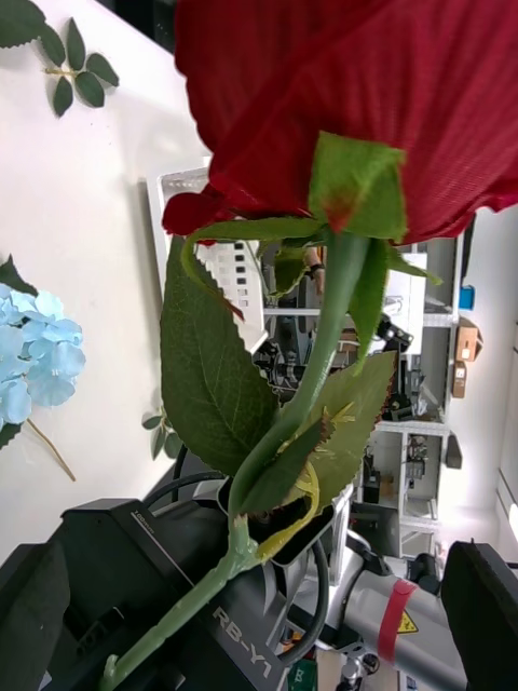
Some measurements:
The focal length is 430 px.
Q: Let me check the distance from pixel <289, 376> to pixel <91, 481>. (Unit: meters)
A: Estimated: 0.806 m.
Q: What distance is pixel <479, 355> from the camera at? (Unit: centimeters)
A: I'd say 555.1 cm.
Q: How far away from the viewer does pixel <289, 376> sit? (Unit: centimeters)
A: Close to 130.5 cm.
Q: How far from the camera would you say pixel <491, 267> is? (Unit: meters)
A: It's roughly 5.328 m from the lens.
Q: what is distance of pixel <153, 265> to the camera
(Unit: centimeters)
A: About 71.3 cm.
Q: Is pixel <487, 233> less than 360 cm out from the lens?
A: No
